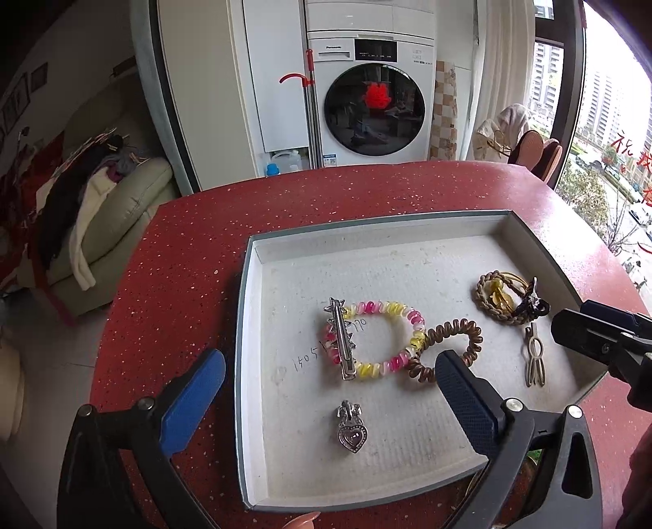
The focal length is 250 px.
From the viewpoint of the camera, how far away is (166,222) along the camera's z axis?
1.053 feet

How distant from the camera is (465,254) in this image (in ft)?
0.761

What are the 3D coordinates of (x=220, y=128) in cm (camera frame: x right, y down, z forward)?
(-39.3, -54.7, 73.6)

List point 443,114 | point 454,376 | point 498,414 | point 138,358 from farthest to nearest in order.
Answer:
point 443,114 → point 138,358 → point 454,376 → point 498,414

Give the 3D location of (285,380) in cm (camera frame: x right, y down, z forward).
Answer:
(-3.0, 7.1, 16.3)

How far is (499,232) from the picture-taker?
0.813ft

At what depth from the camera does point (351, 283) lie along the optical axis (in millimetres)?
216

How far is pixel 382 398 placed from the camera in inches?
5.88

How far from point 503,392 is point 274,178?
1.295 ft

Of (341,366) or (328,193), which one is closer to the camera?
(341,366)

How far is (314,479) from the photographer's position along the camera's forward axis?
118mm

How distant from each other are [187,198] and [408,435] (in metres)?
0.433

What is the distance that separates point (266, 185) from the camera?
355mm

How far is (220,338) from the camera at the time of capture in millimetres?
191

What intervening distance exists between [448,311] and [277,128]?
3.919 ft

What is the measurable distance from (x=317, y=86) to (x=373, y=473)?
4.017 feet
